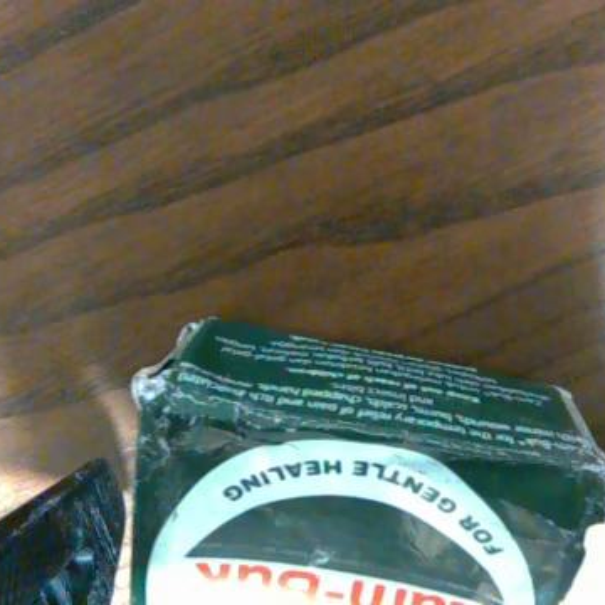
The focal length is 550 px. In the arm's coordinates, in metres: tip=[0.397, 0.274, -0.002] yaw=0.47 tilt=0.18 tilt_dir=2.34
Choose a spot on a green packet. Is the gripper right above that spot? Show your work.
Green packet: at (362, 476)
Going straight down, the gripper lands at: (350, 499)
Offset right in the image ~ 0.003 m
Offset up in the image ~ 0.019 m
Image right, in the arm's axes = (cos(yaw), sin(yaw)) = (cos(0.47), sin(0.47)) = (0.892, 0.453)
Image up, in the arm's axes = (-sin(yaw), cos(yaw)) = (-0.453, 0.892)
Move = offset right * image right + offset up * image up = 0.003 * (0.892, 0.453) + 0.019 * (-0.453, 0.892) = (-0.006, 0.018) m
Goal = tip + move = (0.397, 0.274) + (-0.006, 0.018) = (0.391, 0.292) m
Distance to move = sqrt((-0.006)**2 + 0.018**2) = 0.019 m
Lined up (within 0.02 m)? 0.019 < 0.02, so yes
